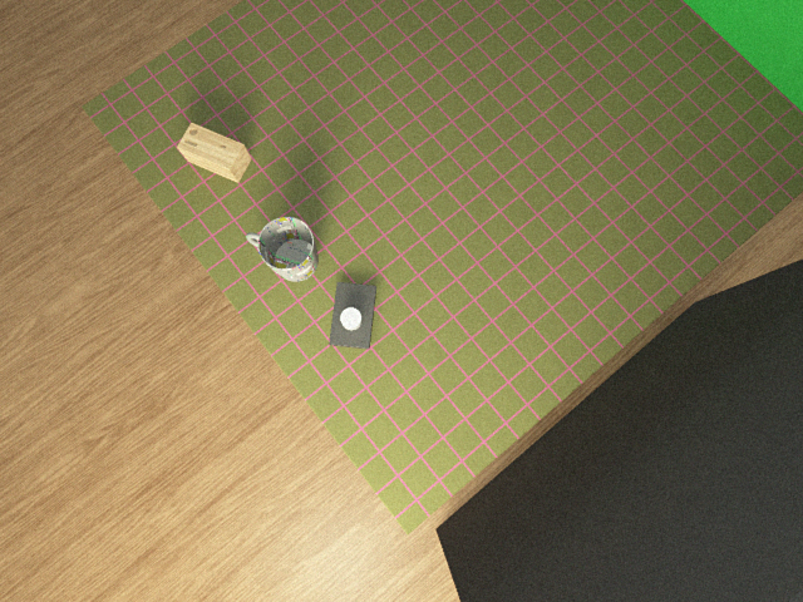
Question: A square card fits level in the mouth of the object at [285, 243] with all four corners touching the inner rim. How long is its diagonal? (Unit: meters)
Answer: approx. 0.088 m

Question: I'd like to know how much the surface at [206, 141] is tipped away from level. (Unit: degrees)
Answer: approx. 0 degrees

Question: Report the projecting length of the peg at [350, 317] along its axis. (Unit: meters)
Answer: approx. 0.023 m

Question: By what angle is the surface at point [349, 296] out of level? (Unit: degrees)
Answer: approx. 0 degrees

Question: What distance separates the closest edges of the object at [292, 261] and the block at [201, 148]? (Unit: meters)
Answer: approx. 0.131 m

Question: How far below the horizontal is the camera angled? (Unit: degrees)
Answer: approx. 78 degrees

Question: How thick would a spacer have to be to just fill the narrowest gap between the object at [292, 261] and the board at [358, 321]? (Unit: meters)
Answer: approx. 0.047 m

